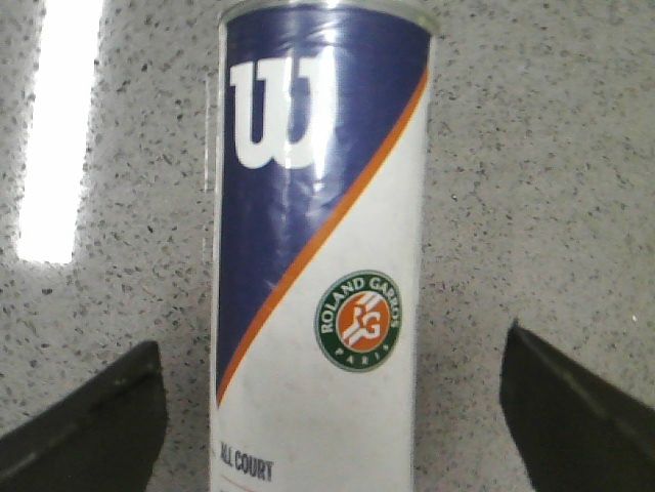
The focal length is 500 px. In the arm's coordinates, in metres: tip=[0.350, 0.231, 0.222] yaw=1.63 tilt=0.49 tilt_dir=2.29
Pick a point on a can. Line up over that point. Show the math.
Can: at (323, 84)
Going straight down, the gripper lands at: (300, 344)
Gap right in the picture ≈ 0.007 m
Gap up in the picture ≈ 0.070 m
Picture right, in the arm's axes = (cos(yaw), sin(yaw)) = (cos(1.63), sin(1.63)) = (-0.059, 0.998)
Picture up, in the arm's axes = (-sin(yaw), cos(yaw)) = (-0.998, -0.059)
Move = gap right * picture right + gap up * picture up = 0.007 * (-0.059, 0.998) + 0.070 * (-0.998, -0.059) = (-0.070, 0.003) m
Goal = tip + move = (0.350, 0.231) + (-0.070, 0.003) = (0.280, 0.234) m
Distance to move = sqrt((-0.070)^2 + 0.003^2) = 0.070 m
Already lined up (within 0.02 m)? 0.070 >= 0.02, so no
